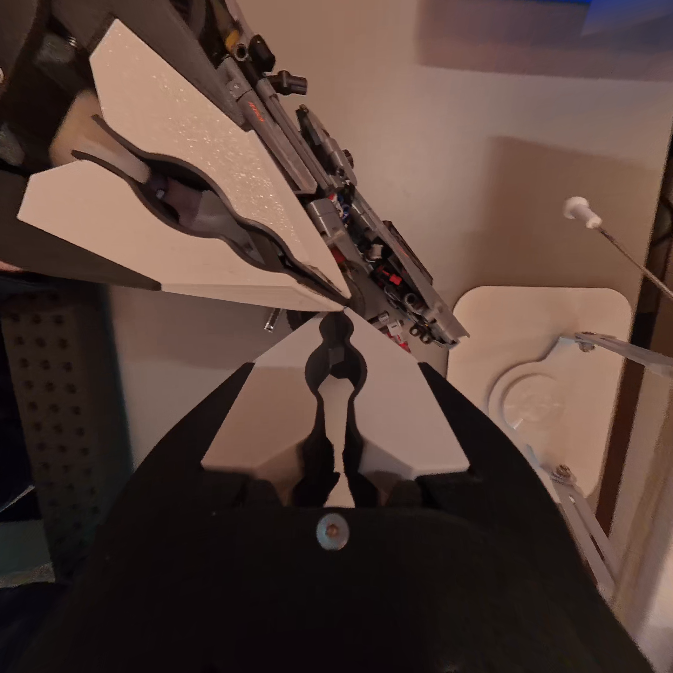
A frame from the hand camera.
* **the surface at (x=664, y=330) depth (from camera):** 10.8 inches
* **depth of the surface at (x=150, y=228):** 3.5 inches
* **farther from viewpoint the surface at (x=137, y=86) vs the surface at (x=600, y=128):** the surface at (x=600, y=128)
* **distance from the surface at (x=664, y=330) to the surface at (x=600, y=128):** 7.8 inches
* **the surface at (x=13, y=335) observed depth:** 10.2 inches
